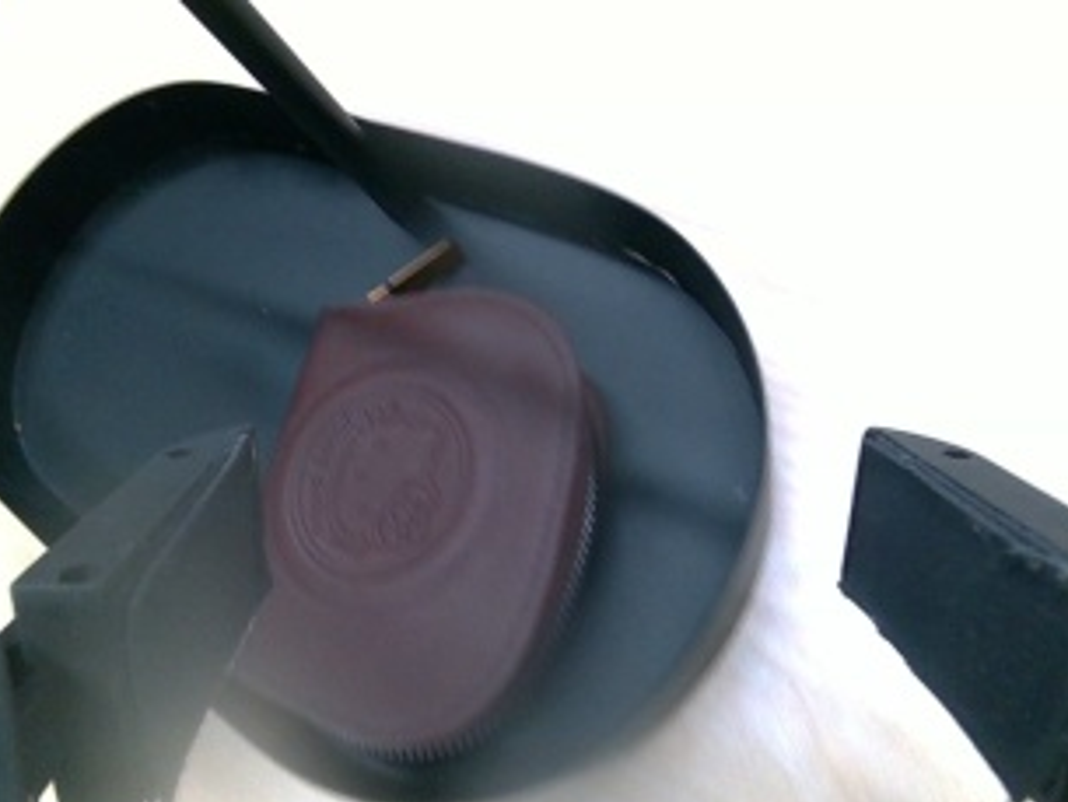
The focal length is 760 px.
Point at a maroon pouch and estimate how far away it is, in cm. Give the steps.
Position in the image: (428, 527)
Endpoints: (389, 750), (462, 290)
Span in pixels = √((462 - 389)² + (750 - 290)²) = 466 px
Physical span ≈ 10.6 cm
Depth = focal length · physical span / span in pixels = 760 · 10.6 / 466 = 17.3 cm
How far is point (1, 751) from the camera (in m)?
0.052
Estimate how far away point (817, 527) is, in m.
0.165
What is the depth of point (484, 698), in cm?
15.7
